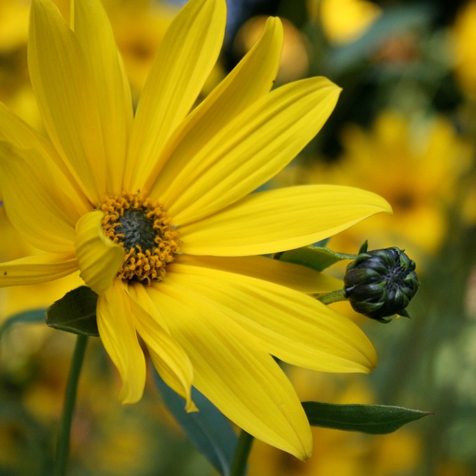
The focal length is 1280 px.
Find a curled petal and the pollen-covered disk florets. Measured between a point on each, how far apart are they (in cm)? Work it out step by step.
Curled petal: pixel (96, 253), depth ~ 18.4 cm
Pollen-covered disk florets: pixel (140, 236), depth ~ 21.5 cm
Gap in the image plane ~ 0.4 cm
Depth gap = 21.5 - 18.4 = 3.1 cm
Straight-line distance = sqrt(gap in the image plane**2 + depth gap**2) = sqrt(0.4**2 + 3.1**2) = 3.1 cm
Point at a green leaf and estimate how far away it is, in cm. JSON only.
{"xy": [360, 417], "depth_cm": 19.1}
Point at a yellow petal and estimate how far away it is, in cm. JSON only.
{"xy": [103, 77], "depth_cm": 20.7}
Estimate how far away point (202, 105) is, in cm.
20.9
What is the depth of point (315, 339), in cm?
19.5
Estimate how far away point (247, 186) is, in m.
0.213
